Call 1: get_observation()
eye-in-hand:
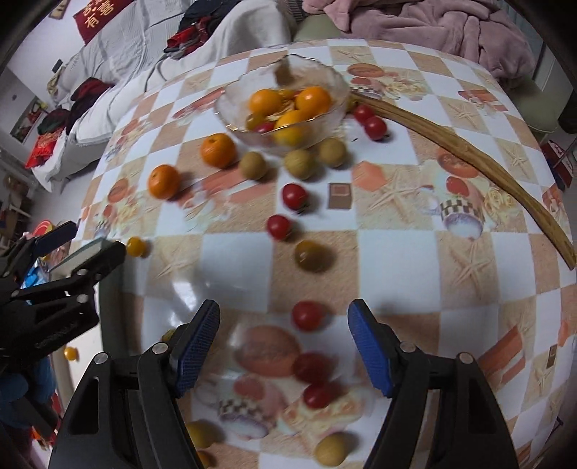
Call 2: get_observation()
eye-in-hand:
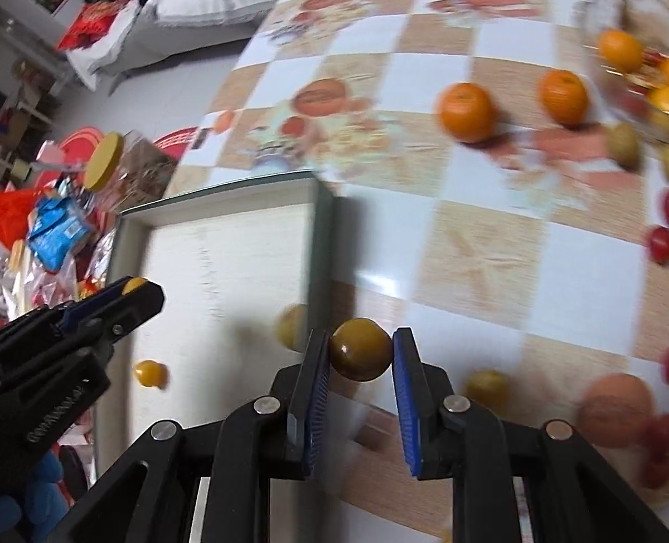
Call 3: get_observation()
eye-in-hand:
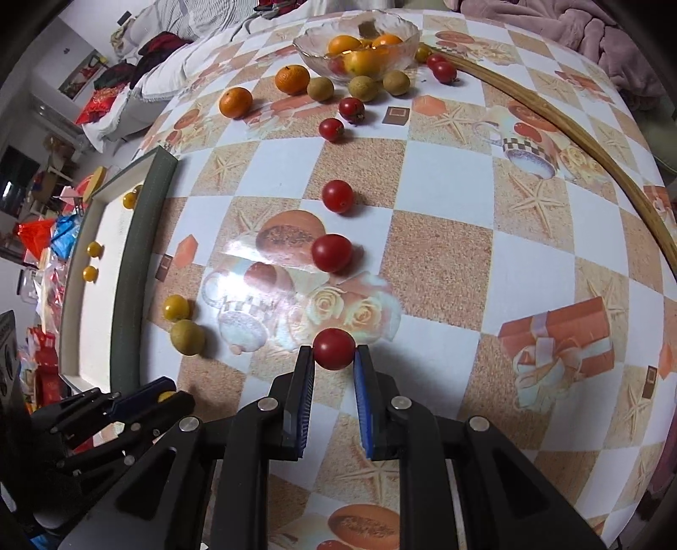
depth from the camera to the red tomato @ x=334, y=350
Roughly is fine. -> 0.12 m
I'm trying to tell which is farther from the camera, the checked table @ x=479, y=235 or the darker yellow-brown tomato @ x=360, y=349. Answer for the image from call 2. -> the checked table
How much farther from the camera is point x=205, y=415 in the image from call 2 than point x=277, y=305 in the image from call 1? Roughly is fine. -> 0.06 m
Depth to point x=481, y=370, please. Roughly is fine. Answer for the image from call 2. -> 0.16 m
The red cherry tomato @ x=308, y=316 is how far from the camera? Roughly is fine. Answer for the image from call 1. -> 0.14 m
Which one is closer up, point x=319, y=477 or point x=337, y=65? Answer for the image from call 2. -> point x=319, y=477
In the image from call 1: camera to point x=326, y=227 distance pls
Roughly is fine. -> 0.17 m
